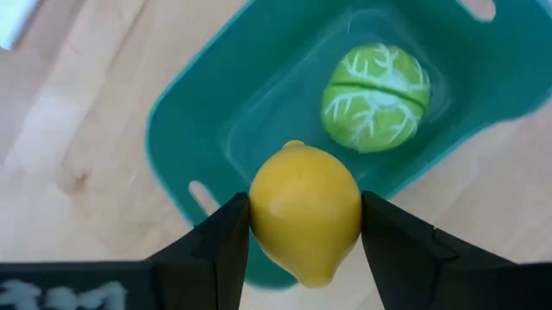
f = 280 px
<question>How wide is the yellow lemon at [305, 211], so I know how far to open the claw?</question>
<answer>The true width of the yellow lemon at [305, 211] is 4.2 cm.</answer>
